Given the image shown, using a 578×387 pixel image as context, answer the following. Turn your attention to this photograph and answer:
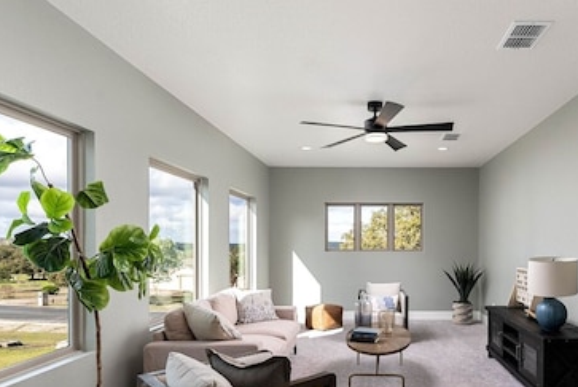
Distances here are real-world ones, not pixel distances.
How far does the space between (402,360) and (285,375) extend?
2839mm

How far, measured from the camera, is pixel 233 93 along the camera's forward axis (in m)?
4.13

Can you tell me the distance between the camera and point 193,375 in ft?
6.03

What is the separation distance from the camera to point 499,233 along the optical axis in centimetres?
570

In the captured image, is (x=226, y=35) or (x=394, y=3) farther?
(x=226, y=35)

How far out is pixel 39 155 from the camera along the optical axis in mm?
3003

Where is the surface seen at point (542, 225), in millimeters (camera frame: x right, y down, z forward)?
(2971, 357, 4149)

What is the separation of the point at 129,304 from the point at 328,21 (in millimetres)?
2594

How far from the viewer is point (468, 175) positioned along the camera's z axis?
273 inches

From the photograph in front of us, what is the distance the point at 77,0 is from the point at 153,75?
1065 mm

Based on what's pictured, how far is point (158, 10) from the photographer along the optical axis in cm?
284

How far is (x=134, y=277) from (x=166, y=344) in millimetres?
1026

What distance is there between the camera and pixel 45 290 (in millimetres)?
2885

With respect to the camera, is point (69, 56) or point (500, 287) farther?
point (500, 287)

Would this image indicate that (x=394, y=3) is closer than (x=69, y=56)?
Yes

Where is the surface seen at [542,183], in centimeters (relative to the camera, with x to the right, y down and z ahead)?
(298, -13, 422)

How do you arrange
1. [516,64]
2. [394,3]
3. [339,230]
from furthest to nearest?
[339,230] > [516,64] > [394,3]

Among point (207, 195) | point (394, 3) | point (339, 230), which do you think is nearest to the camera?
point (394, 3)

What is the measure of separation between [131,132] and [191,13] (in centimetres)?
124

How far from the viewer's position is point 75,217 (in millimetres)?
3165

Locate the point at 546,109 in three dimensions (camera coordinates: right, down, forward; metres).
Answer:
(2.77, -0.91, 3.95)

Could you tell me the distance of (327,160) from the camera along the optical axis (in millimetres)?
6825

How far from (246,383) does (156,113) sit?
2.80 m
